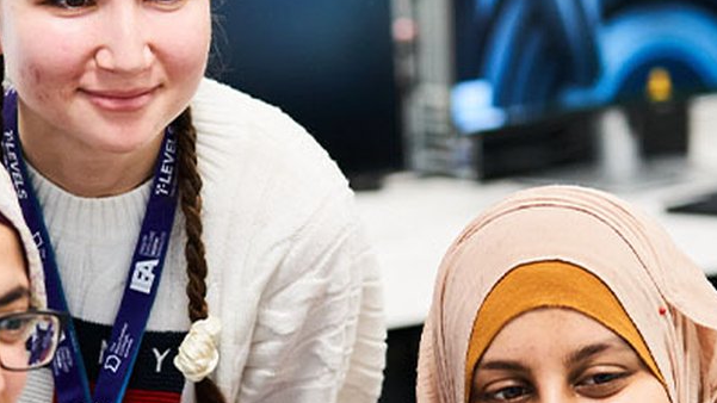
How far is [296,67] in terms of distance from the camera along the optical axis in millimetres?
2560

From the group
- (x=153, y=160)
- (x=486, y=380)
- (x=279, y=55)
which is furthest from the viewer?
(x=279, y=55)

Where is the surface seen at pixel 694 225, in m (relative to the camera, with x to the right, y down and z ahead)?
(0.50, 0.04, 2.61)

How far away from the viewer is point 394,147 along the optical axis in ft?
8.78

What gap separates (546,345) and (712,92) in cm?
191

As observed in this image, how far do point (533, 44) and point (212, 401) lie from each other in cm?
149

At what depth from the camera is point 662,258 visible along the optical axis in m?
1.17

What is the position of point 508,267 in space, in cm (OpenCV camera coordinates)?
(10, 4, 112)

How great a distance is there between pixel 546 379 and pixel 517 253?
0.29 feet

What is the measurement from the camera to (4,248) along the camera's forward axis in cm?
93

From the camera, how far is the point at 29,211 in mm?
1282

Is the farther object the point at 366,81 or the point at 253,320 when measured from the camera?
the point at 366,81

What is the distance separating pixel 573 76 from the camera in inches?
110

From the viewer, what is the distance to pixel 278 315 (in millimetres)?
1376

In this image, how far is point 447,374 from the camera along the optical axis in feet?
3.69

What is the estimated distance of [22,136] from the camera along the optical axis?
1312 millimetres

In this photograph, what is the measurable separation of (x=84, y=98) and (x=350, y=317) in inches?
13.1

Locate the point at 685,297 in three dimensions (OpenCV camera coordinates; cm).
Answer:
(21, 6, 116)

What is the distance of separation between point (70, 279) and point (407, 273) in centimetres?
62

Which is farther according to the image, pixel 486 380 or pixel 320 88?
pixel 320 88

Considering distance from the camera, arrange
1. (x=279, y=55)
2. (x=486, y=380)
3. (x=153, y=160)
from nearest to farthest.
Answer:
(x=486, y=380)
(x=153, y=160)
(x=279, y=55)

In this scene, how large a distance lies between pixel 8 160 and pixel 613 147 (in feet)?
5.75
